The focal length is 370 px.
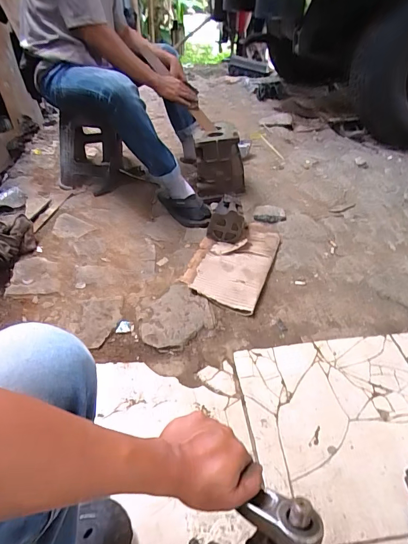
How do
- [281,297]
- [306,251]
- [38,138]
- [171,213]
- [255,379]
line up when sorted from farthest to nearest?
[38,138]
[171,213]
[306,251]
[281,297]
[255,379]

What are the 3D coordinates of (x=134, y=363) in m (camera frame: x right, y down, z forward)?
(-0.160, 0.210, 0.847)

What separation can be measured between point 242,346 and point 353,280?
0.408 m

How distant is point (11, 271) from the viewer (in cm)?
102.4

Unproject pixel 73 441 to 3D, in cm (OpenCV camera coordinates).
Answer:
(-10.5, 13.6, 29.6)

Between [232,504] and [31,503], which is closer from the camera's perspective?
[31,503]

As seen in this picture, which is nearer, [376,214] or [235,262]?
[235,262]

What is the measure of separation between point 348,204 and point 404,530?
1.069 m

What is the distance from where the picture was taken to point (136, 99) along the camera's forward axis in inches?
38.25

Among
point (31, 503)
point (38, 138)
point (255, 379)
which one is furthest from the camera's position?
point (38, 138)

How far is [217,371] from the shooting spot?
0.843 m

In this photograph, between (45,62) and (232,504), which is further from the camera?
(45,62)

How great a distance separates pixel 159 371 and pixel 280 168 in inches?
46.42

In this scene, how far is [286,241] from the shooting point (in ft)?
3.951

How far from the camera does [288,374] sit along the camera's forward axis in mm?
831

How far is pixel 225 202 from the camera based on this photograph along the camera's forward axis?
48.11 inches

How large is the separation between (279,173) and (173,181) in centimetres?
55.2

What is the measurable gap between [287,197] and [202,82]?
1.559 meters

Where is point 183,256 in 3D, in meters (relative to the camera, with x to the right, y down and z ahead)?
(-0.065, -0.046, 1.139)

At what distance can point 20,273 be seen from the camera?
103.1 centimetres

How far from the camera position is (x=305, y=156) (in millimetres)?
1751

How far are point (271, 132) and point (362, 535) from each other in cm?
181.6

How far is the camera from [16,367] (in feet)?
1.048
